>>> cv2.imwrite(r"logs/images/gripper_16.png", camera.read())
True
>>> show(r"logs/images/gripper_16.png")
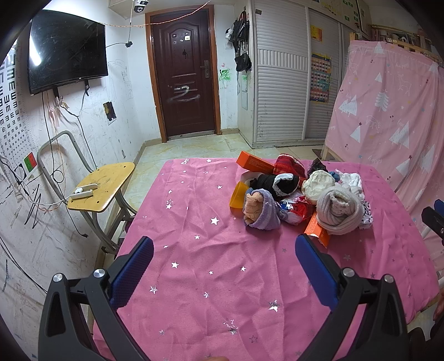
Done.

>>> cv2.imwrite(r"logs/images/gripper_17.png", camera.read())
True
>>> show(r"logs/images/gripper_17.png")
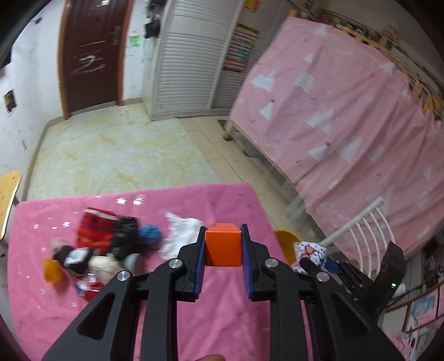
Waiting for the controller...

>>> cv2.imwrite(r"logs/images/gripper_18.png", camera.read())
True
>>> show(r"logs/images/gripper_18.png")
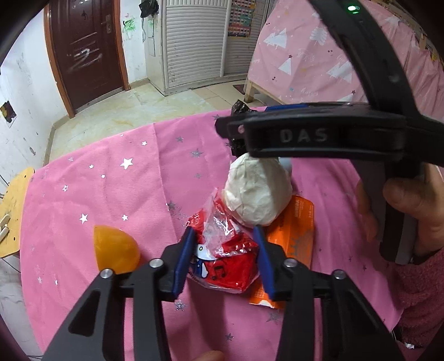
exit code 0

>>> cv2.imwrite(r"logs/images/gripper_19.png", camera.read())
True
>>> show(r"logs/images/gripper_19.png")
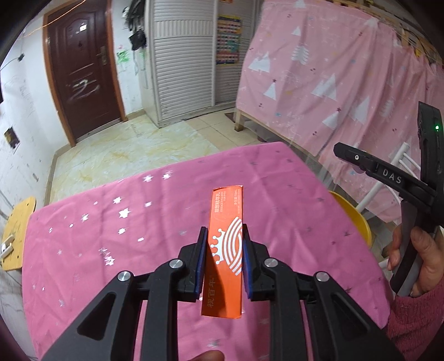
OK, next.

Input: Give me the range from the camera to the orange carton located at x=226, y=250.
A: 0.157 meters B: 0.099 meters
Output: B
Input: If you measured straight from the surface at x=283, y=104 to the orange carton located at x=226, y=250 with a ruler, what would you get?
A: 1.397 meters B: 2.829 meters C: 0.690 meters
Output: A
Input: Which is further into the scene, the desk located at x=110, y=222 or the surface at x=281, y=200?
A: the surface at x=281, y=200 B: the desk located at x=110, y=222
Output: A
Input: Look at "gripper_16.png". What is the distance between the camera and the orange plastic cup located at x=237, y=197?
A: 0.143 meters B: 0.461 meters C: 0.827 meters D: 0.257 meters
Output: D
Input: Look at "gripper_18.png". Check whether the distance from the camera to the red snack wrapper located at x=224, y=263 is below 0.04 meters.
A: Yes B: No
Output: B
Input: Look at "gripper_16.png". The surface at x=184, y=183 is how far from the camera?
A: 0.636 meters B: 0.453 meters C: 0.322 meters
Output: C
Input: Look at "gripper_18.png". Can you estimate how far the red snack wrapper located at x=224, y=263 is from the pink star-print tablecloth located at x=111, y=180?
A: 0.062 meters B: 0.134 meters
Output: B
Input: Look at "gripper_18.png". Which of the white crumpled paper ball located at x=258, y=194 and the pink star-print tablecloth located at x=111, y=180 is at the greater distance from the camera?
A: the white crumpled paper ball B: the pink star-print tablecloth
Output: B
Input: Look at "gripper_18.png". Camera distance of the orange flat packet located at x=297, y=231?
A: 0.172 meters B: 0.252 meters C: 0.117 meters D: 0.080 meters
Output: C
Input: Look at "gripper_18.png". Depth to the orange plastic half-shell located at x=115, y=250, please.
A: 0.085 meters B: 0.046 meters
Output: A
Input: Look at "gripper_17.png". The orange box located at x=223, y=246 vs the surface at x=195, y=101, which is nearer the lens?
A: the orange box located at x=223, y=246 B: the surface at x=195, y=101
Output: A
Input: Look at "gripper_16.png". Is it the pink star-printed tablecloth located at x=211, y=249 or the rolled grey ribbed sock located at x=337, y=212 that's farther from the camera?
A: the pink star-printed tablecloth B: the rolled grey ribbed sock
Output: A
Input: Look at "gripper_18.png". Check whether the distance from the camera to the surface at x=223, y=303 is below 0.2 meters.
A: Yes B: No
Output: A
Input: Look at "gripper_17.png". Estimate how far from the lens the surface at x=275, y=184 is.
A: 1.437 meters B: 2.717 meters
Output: A
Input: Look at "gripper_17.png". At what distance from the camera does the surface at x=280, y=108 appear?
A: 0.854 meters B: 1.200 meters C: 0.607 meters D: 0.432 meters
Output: B
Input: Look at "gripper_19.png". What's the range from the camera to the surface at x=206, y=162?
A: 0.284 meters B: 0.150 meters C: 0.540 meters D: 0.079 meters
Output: A
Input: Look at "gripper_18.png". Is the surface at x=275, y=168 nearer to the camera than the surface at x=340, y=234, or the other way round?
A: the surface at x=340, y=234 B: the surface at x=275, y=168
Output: B
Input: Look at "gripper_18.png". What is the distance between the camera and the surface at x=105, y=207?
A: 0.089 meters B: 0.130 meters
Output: B
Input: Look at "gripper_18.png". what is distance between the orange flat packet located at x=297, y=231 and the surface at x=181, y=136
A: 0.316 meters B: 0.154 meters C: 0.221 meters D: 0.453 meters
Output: B
